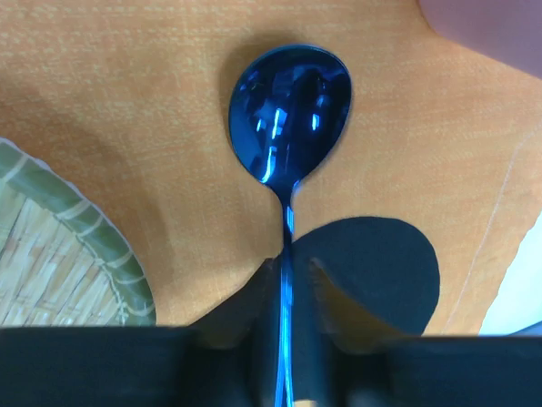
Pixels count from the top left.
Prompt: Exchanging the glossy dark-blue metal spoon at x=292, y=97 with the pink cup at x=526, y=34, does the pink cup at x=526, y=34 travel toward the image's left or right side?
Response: left

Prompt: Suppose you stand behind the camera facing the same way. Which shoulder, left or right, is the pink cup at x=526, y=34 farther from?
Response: left

